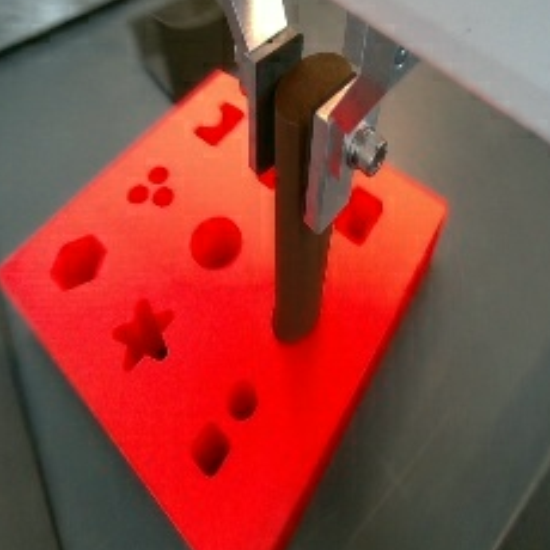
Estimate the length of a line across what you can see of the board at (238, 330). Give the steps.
True size ≈ 23.6 cm
Opposite edges: (48, 224), (357, 397)
Size in pixels = √((357 - 48)² + (397 - 224)²) = 354 px
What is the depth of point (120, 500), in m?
0.231
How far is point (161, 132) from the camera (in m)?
0.321
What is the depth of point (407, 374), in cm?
26.3
